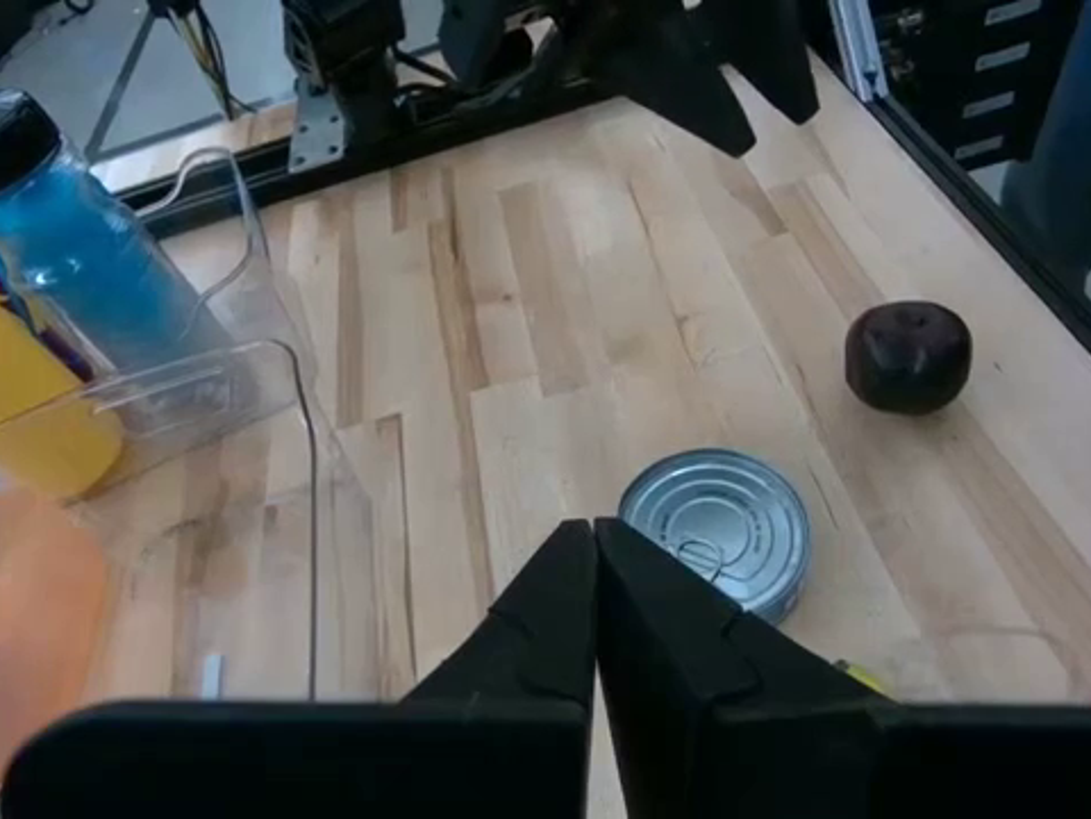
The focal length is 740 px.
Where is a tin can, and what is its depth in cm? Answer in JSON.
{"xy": [710, 501], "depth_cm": 33.5}
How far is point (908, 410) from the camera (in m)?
0.352
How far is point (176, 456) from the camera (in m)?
0.475
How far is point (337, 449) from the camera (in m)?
0.445
